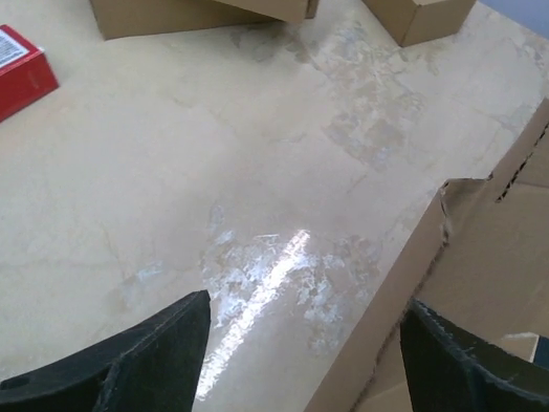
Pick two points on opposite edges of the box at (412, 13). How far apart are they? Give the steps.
True size ≈ 13.0 cm
Endpoints: (373, 13), (468, 13)
Size in the image = 468 - 373 = 95 px
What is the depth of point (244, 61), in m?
0.475
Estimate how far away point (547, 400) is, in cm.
5.3
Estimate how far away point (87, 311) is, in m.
0.325
